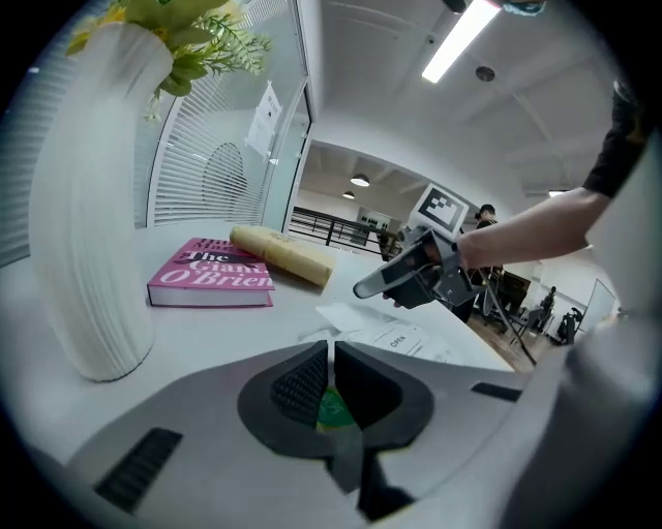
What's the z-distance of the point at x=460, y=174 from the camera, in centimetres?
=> around 223.3 cm
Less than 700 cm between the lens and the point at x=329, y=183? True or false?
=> true
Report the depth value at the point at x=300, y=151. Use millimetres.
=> around 2077 mm
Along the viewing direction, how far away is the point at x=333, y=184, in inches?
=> around 139.9 in
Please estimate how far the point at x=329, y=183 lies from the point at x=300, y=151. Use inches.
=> around 61.3 in
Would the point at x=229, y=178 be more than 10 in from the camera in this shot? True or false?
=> true
